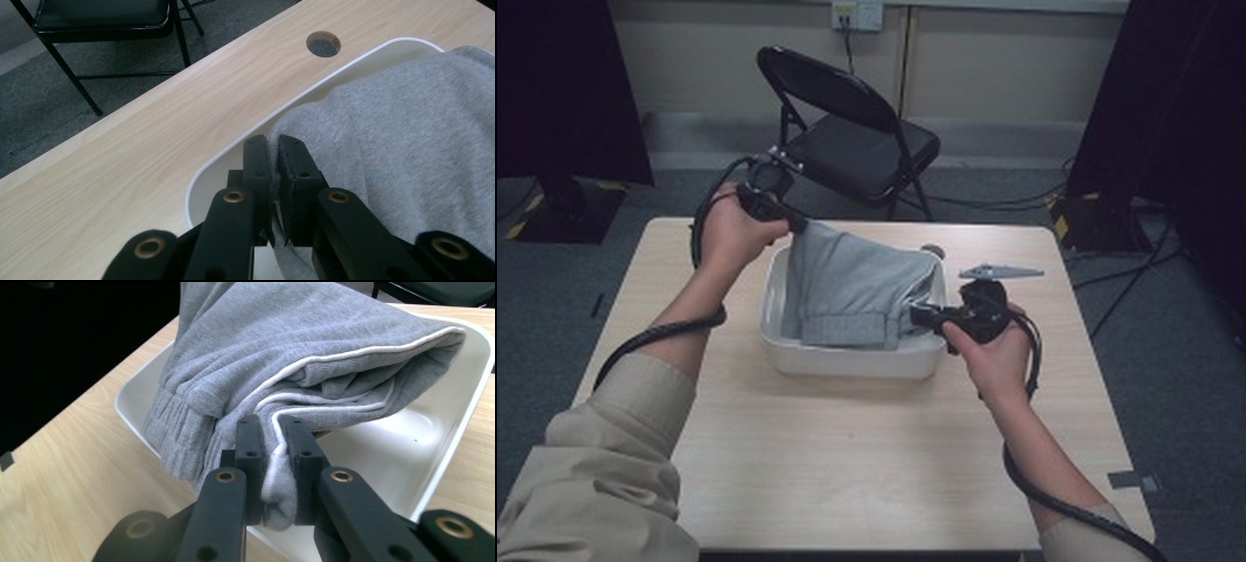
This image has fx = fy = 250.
depth reading for the point at column 396, row 443 (centimeters) = 23.5
the grey sweatpants near column 292, row 357 depth estimate (centimeters) = 13.2
the point at column 351, row 445 depth estimate (centimeters) = 24.8
